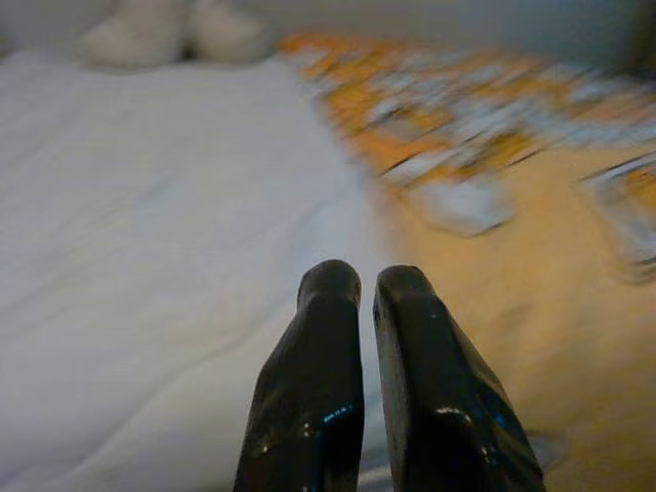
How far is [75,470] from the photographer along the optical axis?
26.4cm

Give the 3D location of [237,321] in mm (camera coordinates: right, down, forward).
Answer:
(-77, 60, 338)

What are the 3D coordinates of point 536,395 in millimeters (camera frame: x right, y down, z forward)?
(159, 116, 325)

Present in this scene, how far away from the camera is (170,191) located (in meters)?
0.509

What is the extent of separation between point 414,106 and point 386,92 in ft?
0.334

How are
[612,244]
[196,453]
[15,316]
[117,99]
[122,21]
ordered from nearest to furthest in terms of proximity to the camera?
1. [196,453]
2. [15,316]
3. [612,244]
4. [117,99]
5. [122,21]

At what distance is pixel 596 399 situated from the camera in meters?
0.337

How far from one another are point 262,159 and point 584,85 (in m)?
0.821

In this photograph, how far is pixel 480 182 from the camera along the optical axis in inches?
18.96

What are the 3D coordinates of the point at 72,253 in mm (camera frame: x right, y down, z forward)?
(-248, 6, 396)

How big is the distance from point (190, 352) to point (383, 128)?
0.495m

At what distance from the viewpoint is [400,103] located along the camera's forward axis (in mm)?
796

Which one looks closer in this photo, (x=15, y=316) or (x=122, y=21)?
(x=15, y=316)

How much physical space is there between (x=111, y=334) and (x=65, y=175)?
31.5cm

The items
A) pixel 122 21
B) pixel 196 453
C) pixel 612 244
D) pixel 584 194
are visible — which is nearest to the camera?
pixel 196 453

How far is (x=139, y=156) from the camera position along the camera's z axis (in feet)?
1.940

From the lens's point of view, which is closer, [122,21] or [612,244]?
[612,244]

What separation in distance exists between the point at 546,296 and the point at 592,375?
0.230ft

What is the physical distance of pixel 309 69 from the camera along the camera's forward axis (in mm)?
1028

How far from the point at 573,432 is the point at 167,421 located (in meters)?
0.311

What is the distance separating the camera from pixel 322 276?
0.310ft

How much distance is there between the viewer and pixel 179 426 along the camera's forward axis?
0.281m

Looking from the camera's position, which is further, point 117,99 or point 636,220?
point 117,99
